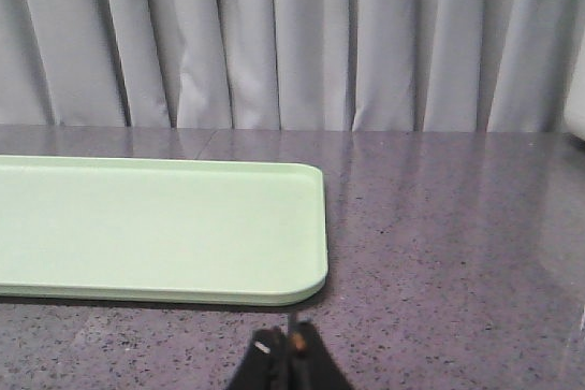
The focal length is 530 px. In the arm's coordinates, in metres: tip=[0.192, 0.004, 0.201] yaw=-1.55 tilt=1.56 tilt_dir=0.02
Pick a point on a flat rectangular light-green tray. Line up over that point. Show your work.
Flat rectangular light-green tray: at (130, 224)
Spot straight below the gripper: below the picture
Gap right in the picture ~ -0.124 m
Gap up in the picture ~ 0.293 m
Picture right, in the arm's axes = (cos(yaw), sin(yaw)) = (cos(-1.55), sin(-1.55)) = (0.021, -1.000)
Picture up, in the arm's axes = (-sin(yaw), cos(yaw)) = (1.000, 0.021)
Move = gap right * picture right + gap up * picture up = -0.124 * (0.021, -1.000) + 0.293 * (1.000, 0.021) = (0.290, 0.130) m
Goal = tip + move = (0.192, 0.004) + (0.290, 0.130) = (0.482, 0.134) m
Distance to move = sqrt(0.290**2 + 0.130**2) = 0.318 m
Already lined up (within 0.02 m)? 0.318 >= 0.02, so no
